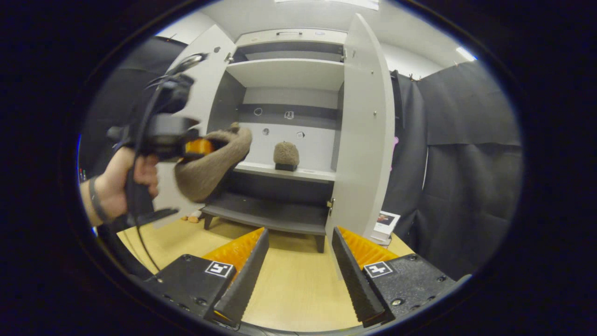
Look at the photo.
Of the spot at pixel (x=392, y=125) and the desk at (x=294, y=284), the camera is farther from the desk at (x=294, y=284).
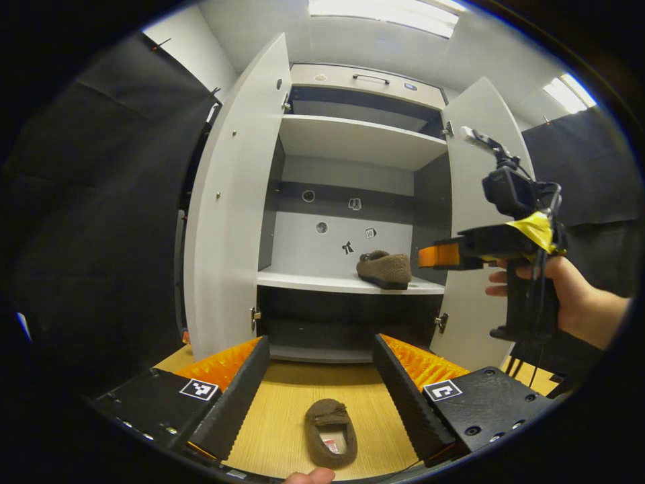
Of the spot at pixel (x=174, y=204) and the spot at pixel (x=332, y=260), the camera is farther from the spot at pixel (x=174, y=204).
